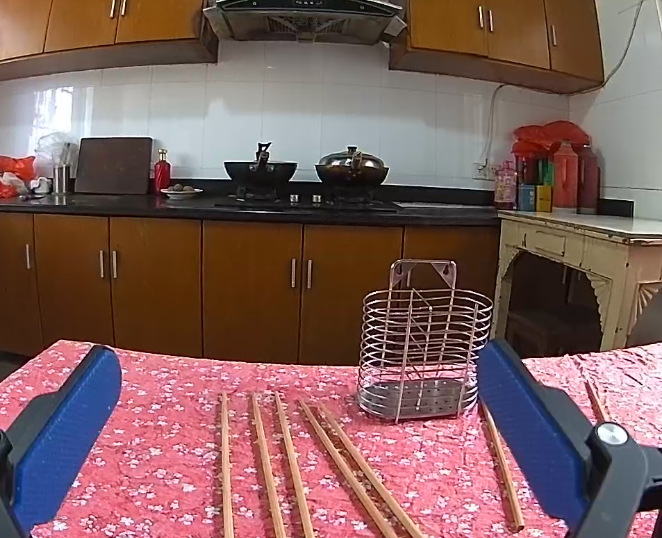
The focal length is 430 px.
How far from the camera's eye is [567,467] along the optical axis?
70 millimetres

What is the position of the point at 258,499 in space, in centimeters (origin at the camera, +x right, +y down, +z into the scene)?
(-5.5, 18.8, 30.8)

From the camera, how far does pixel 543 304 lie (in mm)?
1652

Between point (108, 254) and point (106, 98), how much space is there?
3.156ft

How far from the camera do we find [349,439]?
0.407 meters

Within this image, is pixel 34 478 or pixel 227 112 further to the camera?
pixel 227 112

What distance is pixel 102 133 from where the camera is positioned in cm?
189.6

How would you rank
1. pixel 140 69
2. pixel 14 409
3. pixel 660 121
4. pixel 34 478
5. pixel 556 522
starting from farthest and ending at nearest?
pixel 140 69 → pixel 660 121 → pixel 14 409 → pixel 556 522 → pixel 34 478

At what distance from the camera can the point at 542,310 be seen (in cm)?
140.7

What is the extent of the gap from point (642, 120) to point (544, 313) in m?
1.068

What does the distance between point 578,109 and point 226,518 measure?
2.503 m

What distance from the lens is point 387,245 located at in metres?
1.568

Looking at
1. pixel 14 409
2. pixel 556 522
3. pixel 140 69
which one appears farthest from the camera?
pixel 140 69

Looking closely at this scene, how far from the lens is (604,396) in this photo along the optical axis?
470 millimetres

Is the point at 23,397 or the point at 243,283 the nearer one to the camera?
the point at 23,397

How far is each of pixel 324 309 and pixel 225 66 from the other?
127.3 cm

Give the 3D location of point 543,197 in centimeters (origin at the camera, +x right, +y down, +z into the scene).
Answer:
(106.1, -32.7, 192.7)

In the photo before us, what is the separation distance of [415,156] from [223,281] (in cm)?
114.4

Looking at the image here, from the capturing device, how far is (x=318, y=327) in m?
1.607

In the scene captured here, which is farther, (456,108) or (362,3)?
(456,108)

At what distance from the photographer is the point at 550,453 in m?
0.076

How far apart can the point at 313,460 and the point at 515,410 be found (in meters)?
0.314

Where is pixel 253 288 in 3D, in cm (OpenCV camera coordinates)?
(-28.3, 7.2, 155.4)
